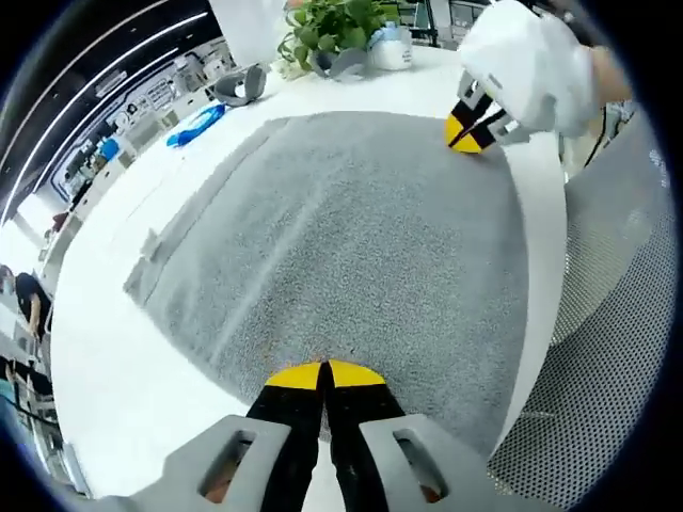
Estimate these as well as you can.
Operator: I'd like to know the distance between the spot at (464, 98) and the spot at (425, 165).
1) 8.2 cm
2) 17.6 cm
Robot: 1)
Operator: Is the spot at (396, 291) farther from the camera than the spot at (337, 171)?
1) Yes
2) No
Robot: 2)
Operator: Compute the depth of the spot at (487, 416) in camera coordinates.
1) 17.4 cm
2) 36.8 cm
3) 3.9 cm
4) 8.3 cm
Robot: 4)
